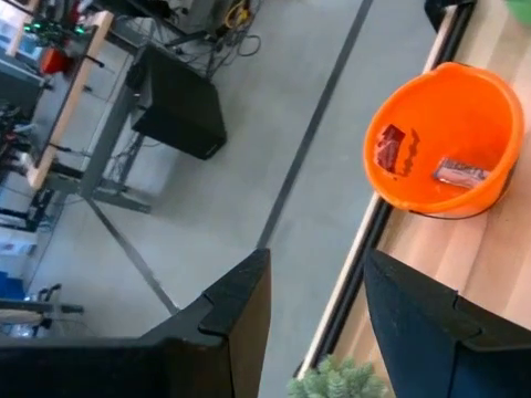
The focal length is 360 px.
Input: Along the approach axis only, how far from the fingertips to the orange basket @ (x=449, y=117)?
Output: Roughly 0.370 m.
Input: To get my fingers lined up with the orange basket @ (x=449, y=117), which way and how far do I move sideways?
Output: My estimate is 0.197 m right.
